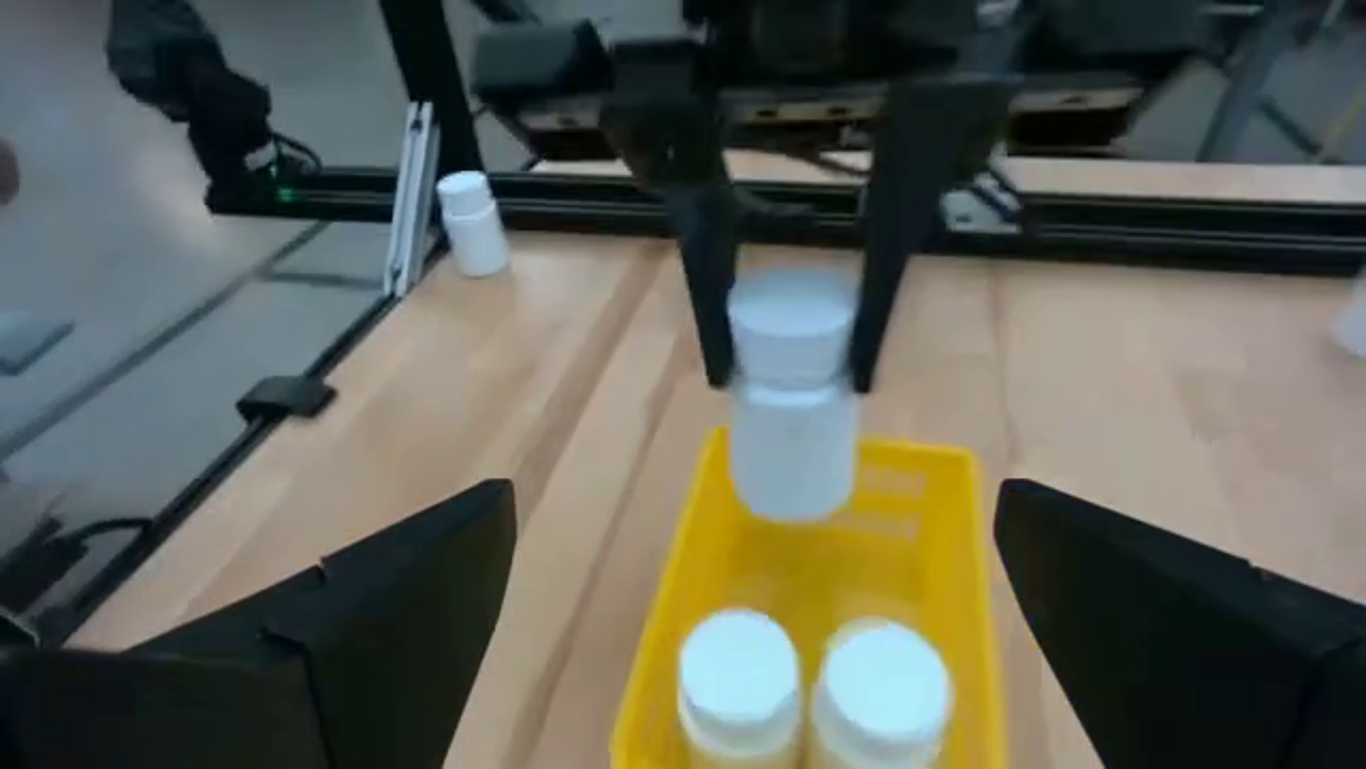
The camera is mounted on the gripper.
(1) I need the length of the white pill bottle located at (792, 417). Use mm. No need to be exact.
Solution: 71 mm
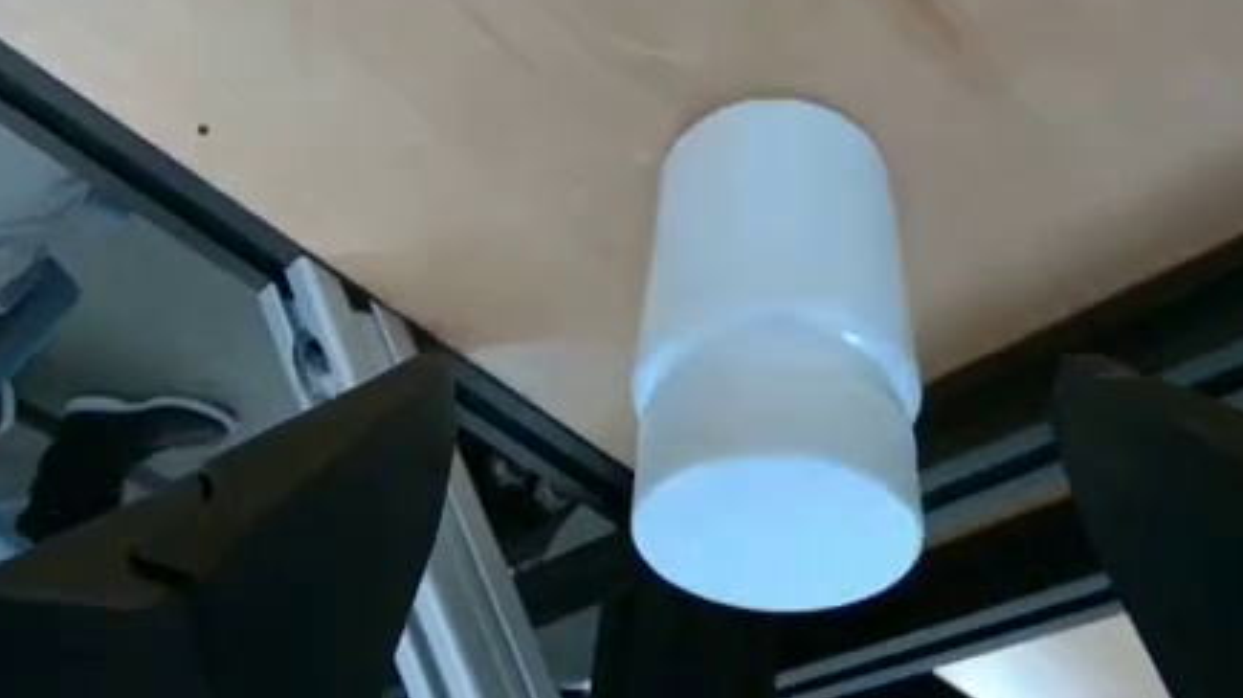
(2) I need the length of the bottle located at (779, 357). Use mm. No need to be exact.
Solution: 81 mm
